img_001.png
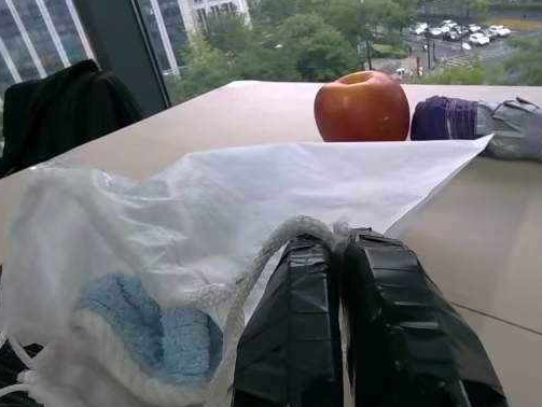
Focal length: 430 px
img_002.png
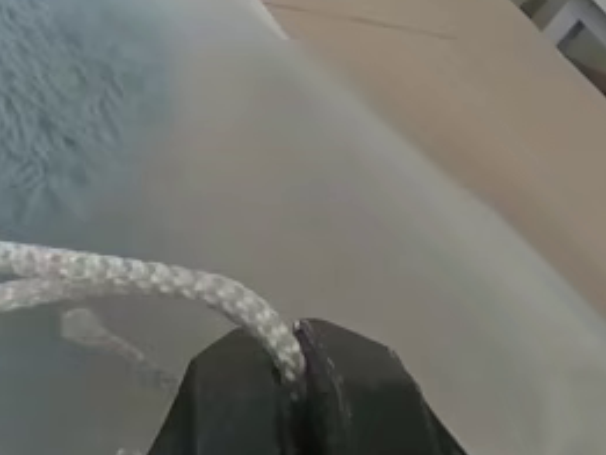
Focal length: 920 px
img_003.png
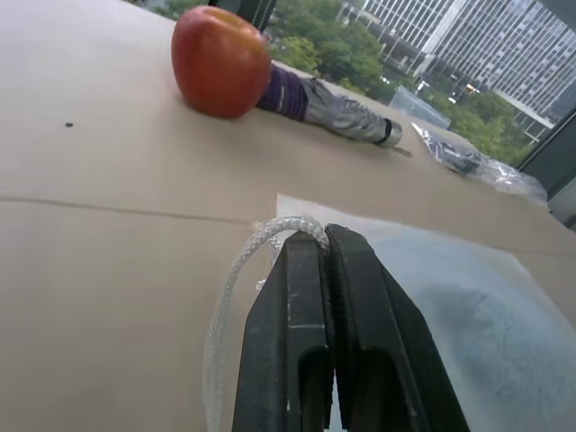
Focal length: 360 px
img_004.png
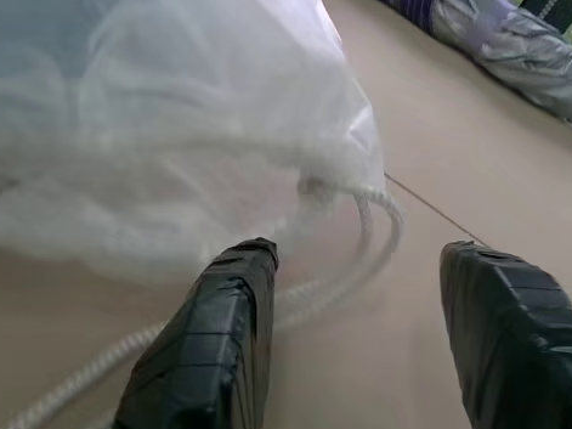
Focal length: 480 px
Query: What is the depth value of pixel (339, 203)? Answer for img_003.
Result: Roughly 28.2 cm
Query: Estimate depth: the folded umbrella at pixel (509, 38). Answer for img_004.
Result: Roughly 29.7 cm
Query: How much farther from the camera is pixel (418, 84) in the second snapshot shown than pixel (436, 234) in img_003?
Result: 7.8 cm
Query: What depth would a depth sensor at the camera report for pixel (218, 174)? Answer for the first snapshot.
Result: Roughly 23.3 cm
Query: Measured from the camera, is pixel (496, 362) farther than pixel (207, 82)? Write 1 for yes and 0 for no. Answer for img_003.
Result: 0
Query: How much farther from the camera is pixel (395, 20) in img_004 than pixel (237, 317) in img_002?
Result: 24.7 cm
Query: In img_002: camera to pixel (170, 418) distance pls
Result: Roughly 7.4 cm
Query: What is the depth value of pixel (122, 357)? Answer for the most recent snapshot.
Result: Roughly 9.9 cm
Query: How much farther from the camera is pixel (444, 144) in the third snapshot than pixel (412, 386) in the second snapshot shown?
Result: 47.8 cm
